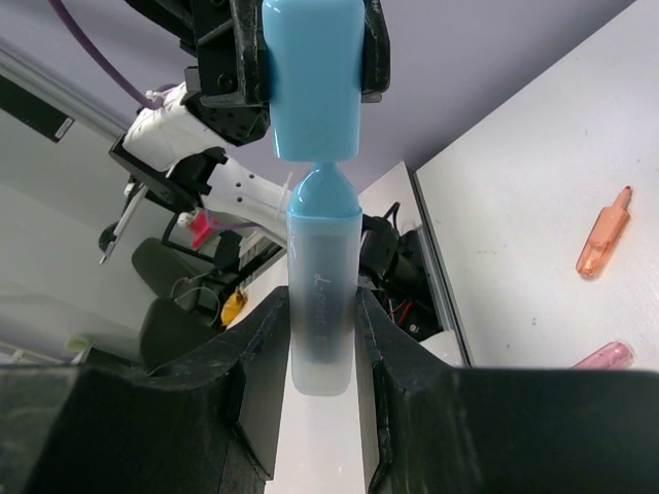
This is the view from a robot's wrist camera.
The point at 213,254 is less than 100 cm from camera, true? (Y/N) N
Distance from the orange highlighter at pixel 603,245 to the point at 73,145? 269.2 cm
What depth would a depth sensor at the camera report for the orange highlighter at pixel 603,245? 42.7 cm
Could you check which is nearer to the camera, the point at 465,35 or the point at 87,243? The point at 465,35
What's the range from the camera to the point at 490,263? 53.8 cm
Along the viewing direction, how far away is the point at 145,56? 64.4 cm
If I'm looking through this camera, how far away is the point at 73,145? 232.3 cm
From the camera, how far is the point at 306,128? 10.3 cm
